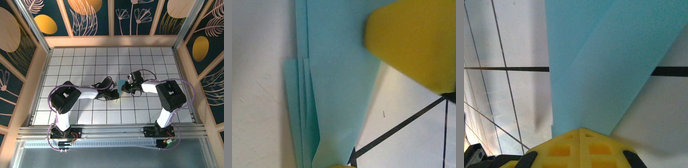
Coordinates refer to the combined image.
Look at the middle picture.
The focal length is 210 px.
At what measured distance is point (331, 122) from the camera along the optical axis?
3.35 inches

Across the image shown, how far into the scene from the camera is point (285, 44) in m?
0.069

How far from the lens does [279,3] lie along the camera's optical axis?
0.066m

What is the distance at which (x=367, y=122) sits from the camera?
10.1 cm

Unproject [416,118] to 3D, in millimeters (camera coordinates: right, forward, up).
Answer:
(47, 133, -22)

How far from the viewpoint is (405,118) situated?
0.408ft

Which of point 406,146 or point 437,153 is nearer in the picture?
point 406,146

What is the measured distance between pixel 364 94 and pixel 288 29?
0.148 ft

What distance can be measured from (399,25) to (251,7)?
4.7 centimetres

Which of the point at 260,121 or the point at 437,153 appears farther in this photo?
the point at 437,153

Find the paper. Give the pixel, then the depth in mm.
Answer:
(338, 53), 83 mm

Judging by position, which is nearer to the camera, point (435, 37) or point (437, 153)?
point (435, 37)

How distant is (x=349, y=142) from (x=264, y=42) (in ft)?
0.186

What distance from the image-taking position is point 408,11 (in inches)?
2.70

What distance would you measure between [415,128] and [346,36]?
8.2 cm

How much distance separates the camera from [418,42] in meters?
0.066

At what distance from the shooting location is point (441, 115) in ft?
0.516

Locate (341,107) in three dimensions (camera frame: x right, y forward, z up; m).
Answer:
(-0.001, 0.088, -0.010)
